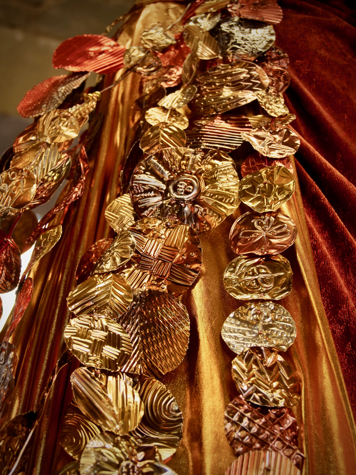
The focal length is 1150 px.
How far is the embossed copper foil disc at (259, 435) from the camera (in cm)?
95.8
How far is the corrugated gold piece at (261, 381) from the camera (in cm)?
100.0
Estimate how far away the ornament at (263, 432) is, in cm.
95.8
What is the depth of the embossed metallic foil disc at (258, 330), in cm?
103.9
